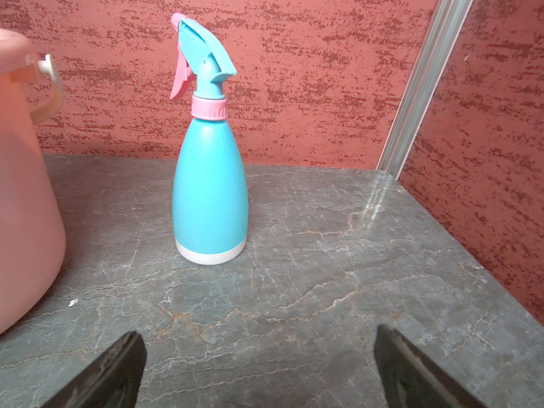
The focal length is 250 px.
Does the spot at pixel (43, 323) sit beyond the 95 mm mark from the camera?
=> yes
At which pixel can you see the upright light-blue spray bottle, and how far away, in mm?
=> (210, 187), 221 mm
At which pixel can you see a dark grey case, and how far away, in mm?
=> No dark grey case in view, so I can't say.
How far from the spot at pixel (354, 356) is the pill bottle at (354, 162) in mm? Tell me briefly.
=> I can't find the pill bottle in this picture.
